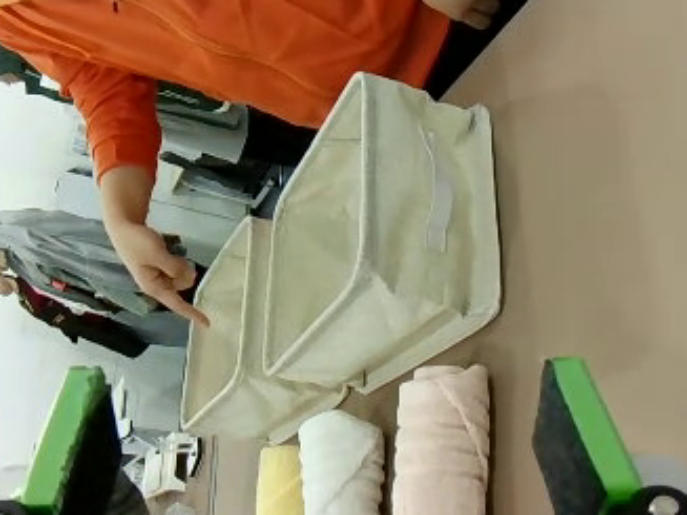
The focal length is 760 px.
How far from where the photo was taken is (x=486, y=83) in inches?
28.20

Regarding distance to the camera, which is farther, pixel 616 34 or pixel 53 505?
pixel 616 34

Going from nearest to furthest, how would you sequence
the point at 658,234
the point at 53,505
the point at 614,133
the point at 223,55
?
1. the point at 53,505
2. the point at 658,234
3. the point at 614,133
4. the point at 223,55

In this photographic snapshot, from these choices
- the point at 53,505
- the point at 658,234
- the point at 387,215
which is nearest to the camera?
the point at 53,505

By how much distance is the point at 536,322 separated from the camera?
57.6 cm

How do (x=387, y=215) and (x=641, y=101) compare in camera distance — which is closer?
(x=641, y=101)

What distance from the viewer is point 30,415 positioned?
486.8 cm

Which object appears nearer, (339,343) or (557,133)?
(557,133)

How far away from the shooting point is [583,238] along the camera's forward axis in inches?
21.33

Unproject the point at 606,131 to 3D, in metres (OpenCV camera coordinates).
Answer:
(0.196, -0.091, 0.537)

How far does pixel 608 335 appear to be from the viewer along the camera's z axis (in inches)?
19.56

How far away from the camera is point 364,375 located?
2.546 feet

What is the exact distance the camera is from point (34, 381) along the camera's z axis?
5.00m

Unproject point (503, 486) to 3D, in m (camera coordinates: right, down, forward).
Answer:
(0.123, 0.180, 0.567)

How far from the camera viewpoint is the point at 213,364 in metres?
1.10

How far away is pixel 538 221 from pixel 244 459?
76.4 cm

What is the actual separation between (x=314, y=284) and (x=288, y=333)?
2.50 inches

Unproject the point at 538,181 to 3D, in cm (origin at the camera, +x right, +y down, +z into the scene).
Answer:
(16.1, -6.1, 60.9)

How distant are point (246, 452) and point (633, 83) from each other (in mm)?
880

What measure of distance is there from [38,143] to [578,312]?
19.816 feet

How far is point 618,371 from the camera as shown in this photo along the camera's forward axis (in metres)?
0.48

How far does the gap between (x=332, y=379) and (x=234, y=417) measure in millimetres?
227

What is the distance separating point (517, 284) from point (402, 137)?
160 millimetres
